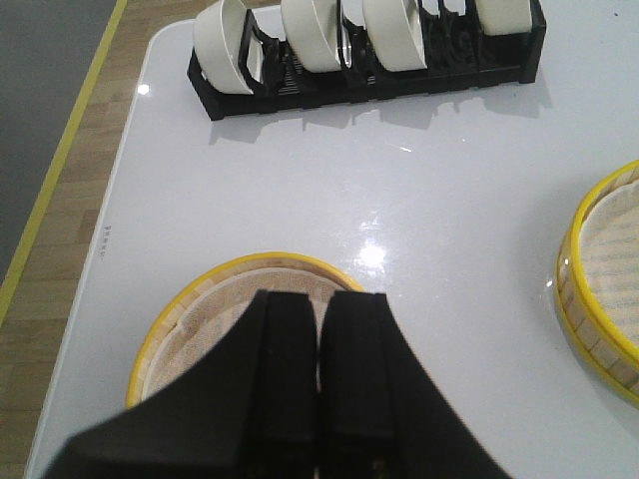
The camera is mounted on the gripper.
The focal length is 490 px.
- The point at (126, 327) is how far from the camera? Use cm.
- 50.3 centimeters
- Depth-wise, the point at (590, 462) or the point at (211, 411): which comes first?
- the point at (211, 411)
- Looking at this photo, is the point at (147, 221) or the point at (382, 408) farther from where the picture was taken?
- the point at (147, 221)
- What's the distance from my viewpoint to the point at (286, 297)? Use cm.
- 11.3 centimeters
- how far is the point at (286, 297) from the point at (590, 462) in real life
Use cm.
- 36.9 centimeters
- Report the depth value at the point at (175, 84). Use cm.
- 68.9 centimeters
